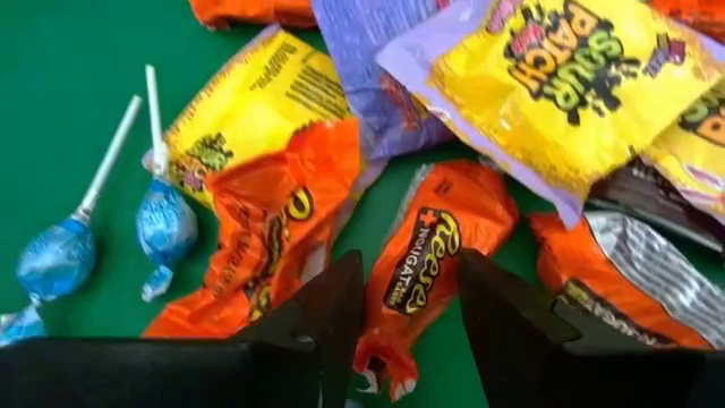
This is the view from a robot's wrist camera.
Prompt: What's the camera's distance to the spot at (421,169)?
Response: about 13.1 centimeters

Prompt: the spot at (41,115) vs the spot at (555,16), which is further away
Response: the spot at (41,115)

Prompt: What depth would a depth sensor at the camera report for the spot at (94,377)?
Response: about 3.6 centimeters

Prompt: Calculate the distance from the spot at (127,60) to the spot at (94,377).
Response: about 16.8 centimeters

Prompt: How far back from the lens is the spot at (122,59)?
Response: about 16.0 centimeters

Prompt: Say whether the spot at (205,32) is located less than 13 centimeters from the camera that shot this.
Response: nope

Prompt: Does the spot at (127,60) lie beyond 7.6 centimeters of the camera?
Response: yep

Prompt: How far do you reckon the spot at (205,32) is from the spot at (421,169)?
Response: about 11.5 centimeters

